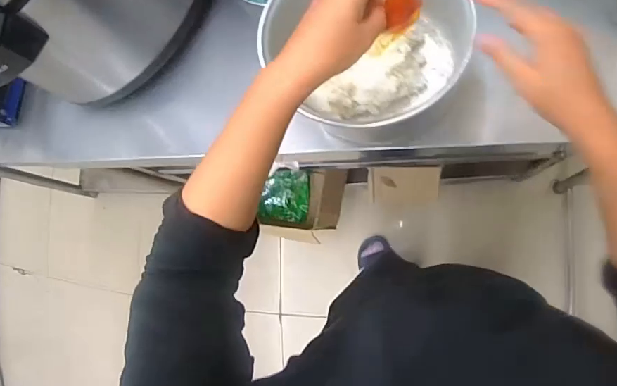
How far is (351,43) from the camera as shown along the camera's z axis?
0.326 m

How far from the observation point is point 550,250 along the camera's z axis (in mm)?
1042

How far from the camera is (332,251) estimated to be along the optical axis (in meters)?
1.407

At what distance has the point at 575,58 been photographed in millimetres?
246

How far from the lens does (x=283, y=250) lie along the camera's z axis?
141.8 centimetres

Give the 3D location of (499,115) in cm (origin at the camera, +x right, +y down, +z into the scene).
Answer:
(24.0, -9.8, 50.2)

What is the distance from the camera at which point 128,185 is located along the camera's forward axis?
157.3 cm

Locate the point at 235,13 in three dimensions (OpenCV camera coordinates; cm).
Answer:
(-12.9, -28.4, 65.9)

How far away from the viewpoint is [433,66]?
1.750ft

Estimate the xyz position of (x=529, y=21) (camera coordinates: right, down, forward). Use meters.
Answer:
(0.152, -0.121, 0.259)

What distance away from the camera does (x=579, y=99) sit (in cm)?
25.3

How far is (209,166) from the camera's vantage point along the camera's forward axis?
32.7 centimetres
